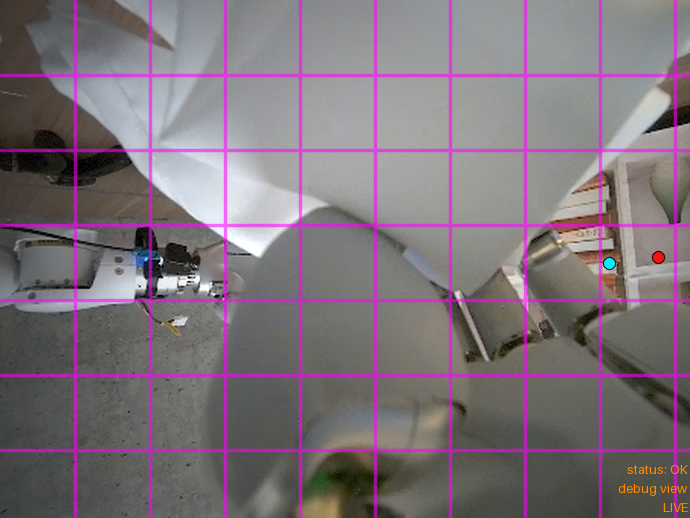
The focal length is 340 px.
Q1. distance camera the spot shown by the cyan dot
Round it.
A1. 0.50 meters.

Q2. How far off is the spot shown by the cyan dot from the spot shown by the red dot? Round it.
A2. 0.06 meters.

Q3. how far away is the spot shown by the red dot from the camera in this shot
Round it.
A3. 0.46 meters.

